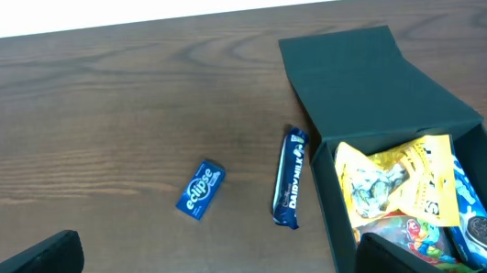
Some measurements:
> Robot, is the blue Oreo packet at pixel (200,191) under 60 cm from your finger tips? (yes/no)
Yes
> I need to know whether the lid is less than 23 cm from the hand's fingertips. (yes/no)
No
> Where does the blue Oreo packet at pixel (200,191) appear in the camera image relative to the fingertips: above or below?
Above
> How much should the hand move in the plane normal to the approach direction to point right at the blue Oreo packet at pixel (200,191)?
2.1 cm to the left / 17.1 cm down
